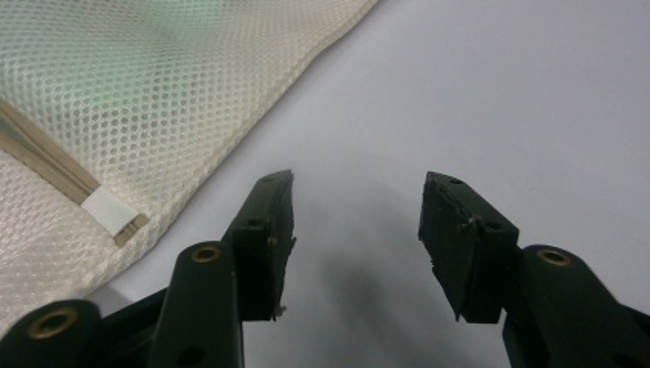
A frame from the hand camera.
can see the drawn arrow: No.
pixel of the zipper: column 46, row 157
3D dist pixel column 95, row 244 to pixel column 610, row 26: 325 mm.
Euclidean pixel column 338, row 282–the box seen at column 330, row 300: Not in this picture.
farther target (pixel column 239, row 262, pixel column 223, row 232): Pixel column 223, row 232.
